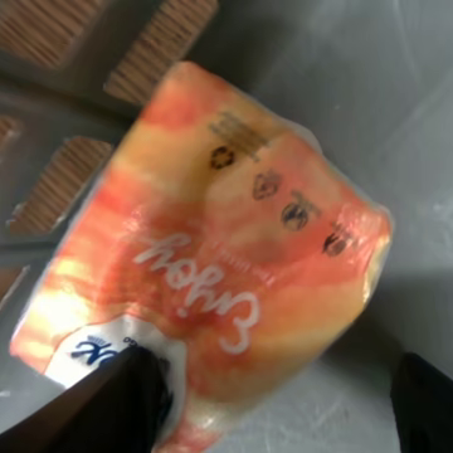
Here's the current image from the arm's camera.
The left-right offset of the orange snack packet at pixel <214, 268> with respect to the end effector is 1.0 centimetres left.
